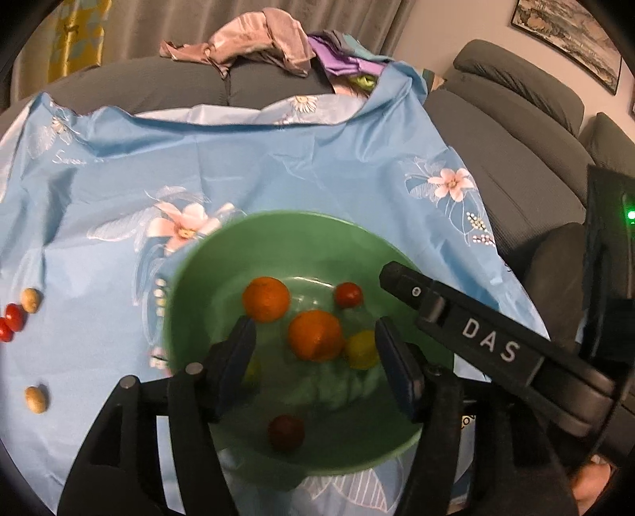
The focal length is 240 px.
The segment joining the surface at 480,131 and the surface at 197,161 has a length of 29 in.
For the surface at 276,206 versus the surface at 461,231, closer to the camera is the surface at 276,206.
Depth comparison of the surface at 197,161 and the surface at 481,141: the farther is the surface at 481,141.
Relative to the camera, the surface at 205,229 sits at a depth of 9 in.
